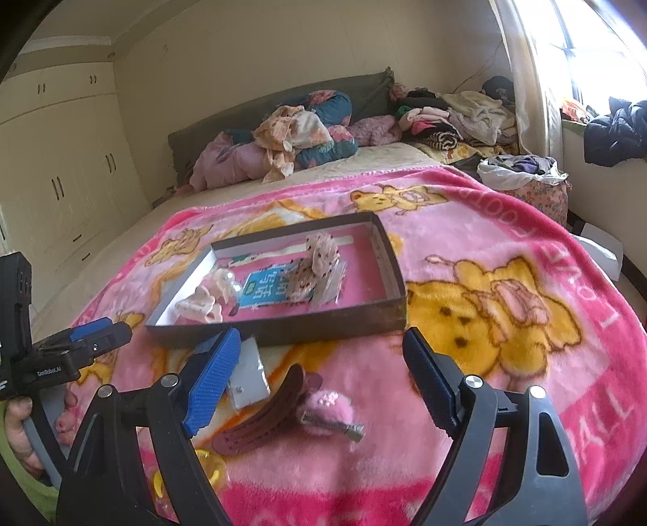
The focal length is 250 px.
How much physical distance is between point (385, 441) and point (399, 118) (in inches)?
72.66

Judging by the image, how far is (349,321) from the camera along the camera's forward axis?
8.48 inches

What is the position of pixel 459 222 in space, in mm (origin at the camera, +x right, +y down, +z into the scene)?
(237, -74, 373)

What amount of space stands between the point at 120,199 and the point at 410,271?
2987 mm

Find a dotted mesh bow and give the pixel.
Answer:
[320,259]

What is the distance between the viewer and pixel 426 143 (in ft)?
4.416

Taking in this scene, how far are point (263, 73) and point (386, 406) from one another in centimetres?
251.5

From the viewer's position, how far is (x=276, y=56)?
5.366 feet

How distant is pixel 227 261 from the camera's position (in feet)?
1.428

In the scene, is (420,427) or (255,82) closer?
(420,427)

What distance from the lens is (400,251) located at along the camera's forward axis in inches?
13.45

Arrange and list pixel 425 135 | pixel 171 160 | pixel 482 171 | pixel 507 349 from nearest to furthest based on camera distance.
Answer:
pixel 507 349 → pixel 482 171 → pixel 425 135 → pixel 171 160

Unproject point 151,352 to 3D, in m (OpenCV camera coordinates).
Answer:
(-0.226, 0.116, 0.261)

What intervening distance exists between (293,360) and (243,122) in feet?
7.136

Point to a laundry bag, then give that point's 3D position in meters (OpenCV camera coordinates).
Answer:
(526, 178), at (0.987, -0.420, 0.835)

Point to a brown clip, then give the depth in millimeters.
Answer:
(259, 421), 170 millimeters

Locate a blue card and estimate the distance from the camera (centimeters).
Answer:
[263, 289], 32.4 centimeters

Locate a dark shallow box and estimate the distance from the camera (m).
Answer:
(388, 259), 0.288 m

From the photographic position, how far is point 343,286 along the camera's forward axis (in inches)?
11.79

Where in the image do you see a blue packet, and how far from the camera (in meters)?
(247,372), 0.206 meters

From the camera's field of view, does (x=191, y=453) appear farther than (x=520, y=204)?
No

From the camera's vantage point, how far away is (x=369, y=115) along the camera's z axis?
5.497 ft

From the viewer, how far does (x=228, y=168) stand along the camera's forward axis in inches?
52.02
